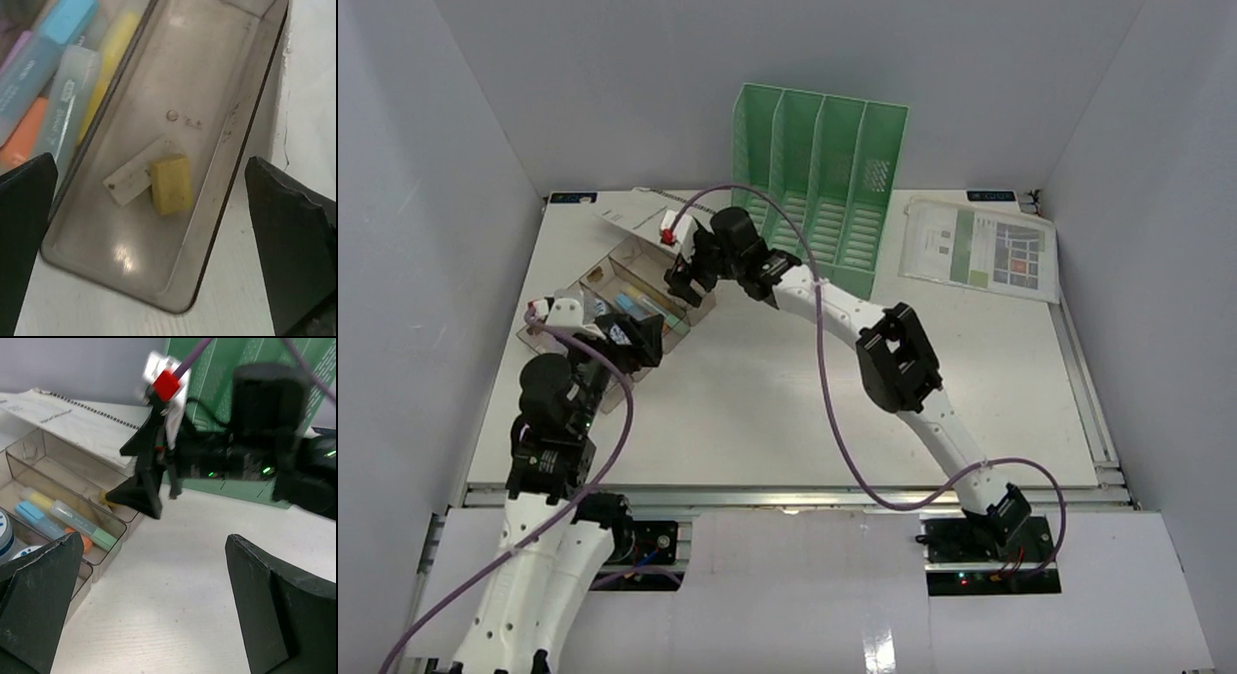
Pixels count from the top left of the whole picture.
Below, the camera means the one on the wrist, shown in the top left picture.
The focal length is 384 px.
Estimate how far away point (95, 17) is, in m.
0.253
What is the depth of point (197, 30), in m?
0.293
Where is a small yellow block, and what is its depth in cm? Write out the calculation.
Position in the image: (171, 184)
Opposite edges: (168, 156), (173, 213)
Size in pixels = sqrt((173 - 168)**2 + (213 - 156)**2) = 57 px
Actual size ~ 3.5 cm
Distance = focal length * actual size / size in pixels = 384 * 3.5 / 57 = 23.6 cm
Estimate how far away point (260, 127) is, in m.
0.278
